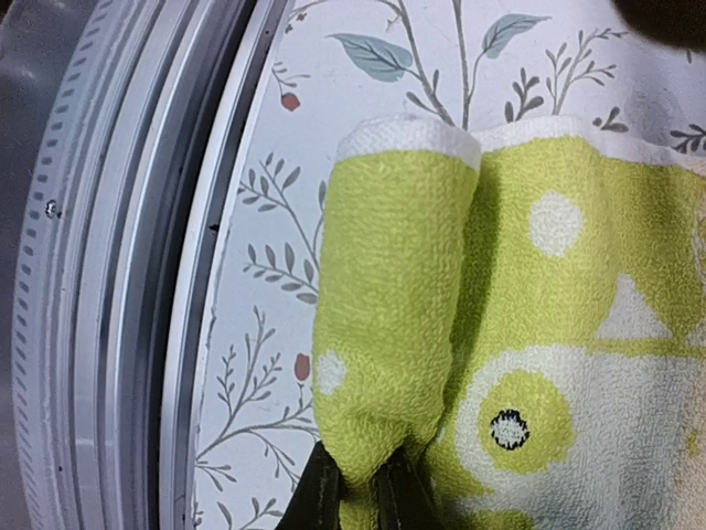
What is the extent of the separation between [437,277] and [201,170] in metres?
0.123

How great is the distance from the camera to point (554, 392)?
70 mm

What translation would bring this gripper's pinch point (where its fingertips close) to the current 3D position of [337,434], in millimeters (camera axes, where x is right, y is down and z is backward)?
(-5, -15, 17)

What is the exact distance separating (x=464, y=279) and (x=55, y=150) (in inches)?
8.96

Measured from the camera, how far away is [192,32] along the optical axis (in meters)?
0.139

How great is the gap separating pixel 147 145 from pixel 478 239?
138mm

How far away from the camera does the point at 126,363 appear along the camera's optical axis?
0.464 feet

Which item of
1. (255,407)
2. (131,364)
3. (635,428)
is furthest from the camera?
(131,364)

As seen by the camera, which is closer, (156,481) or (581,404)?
(581,404)

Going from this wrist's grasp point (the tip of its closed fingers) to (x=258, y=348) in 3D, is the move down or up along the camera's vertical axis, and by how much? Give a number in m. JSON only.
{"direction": "up", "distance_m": 0.025}

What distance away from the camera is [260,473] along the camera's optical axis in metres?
0.114

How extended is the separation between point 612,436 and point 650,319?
29 mm

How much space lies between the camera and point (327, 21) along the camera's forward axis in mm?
119

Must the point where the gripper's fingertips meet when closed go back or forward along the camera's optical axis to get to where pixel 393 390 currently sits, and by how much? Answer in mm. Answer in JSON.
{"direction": "back", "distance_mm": 20}

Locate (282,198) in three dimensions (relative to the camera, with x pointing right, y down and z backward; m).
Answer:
(-0.023, -0.020, -0.117)

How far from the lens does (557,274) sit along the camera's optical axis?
0.240ft

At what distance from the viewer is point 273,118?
121 mm

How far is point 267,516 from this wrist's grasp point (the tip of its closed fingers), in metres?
0.054

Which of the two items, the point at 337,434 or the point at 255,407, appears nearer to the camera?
the point at 337,434

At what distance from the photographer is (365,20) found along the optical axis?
114mm

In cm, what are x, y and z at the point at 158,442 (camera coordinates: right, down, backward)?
(-9.6, 8.8, -15.3)

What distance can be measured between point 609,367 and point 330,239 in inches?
2.77

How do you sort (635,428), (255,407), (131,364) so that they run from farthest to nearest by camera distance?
1. (131,364)
2. (255,407)
3. (635,428)

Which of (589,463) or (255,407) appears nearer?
(589,463)

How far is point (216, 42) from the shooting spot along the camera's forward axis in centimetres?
14.6

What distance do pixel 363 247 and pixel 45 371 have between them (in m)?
0.206

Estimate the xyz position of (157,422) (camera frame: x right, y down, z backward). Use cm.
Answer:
(-9.6, 7.8, -15.4)
